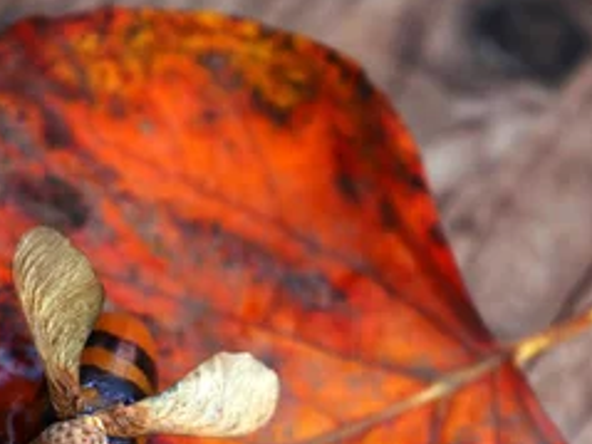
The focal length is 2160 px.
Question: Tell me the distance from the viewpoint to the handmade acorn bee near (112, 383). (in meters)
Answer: About 0.285 meters.

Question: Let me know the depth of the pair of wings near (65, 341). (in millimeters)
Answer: The depth is 282 millimeters.

